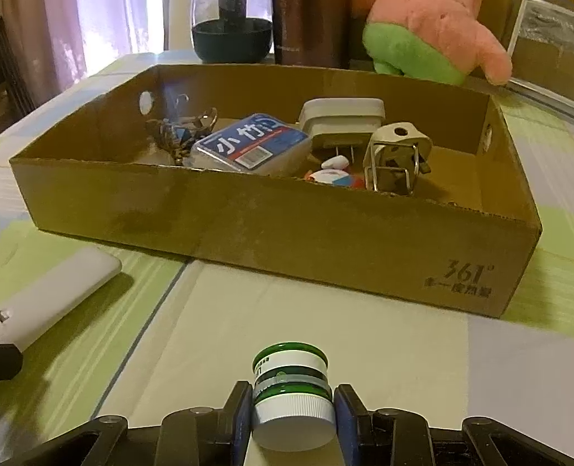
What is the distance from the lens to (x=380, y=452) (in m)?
0.085

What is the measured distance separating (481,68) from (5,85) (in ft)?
7.731

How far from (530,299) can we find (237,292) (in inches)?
7.07

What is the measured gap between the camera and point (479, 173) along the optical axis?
0.337 meters

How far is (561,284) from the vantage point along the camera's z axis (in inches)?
9.21

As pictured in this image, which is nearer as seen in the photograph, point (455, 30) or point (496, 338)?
point (496, 338)

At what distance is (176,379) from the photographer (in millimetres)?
189

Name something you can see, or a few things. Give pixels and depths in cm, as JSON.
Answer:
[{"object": "green-and-white bottle", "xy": [291, 396], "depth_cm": 12.0}]

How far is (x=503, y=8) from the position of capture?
509 millimetres

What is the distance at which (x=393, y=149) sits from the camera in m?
0.285

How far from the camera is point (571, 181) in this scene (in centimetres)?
34.6

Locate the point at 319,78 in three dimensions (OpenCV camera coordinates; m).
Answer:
(0.030, -0.148, 0.376)

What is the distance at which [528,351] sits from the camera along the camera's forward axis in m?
0.194

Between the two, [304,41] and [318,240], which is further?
[304,41]

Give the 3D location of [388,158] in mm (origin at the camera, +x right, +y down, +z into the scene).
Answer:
(71, -54, 288)

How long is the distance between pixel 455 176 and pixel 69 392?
326mm

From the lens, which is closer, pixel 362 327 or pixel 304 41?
pixel 362 327

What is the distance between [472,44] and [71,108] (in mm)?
534
